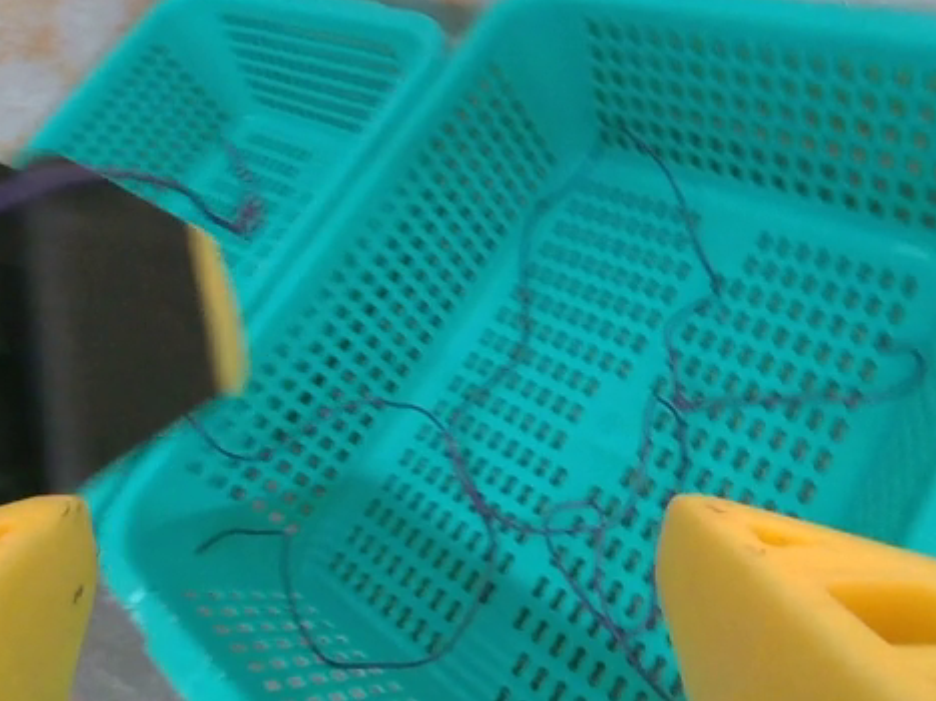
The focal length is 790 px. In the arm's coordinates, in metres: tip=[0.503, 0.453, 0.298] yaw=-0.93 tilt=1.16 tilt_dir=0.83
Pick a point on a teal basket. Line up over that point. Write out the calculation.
Teal basket: pixel (830, 135)
Spot straight below the gripper: below the image
Error right in the image ~ 0.126 m
Error up in the image ~ 0.218 m
Image right, in the arm's axes = (cos(yaw), sin(yaw)) = (cos(-0.93), sin(-0.93)) = (0.598, -0.802)
Image up, in the arm's axes = (-sin(yaw), cos(yaw)) = (0.802, 0.598)
Move = error right * image right + error up * image up = 0.126 * (0.598, -0.802) + 0.218 * (0.802, 0.598) = (0.250, 0.029) m
Goal = tip + move = (0.503, 0.453) + (0.250, 0.029) = (0.753, 0.482) m
Length of the move = sqrt(0.250**2 + 0.029**2) = 0.252 m
Lined up before moving (within 0.02 m)? 0.252 >= 0.02, so no
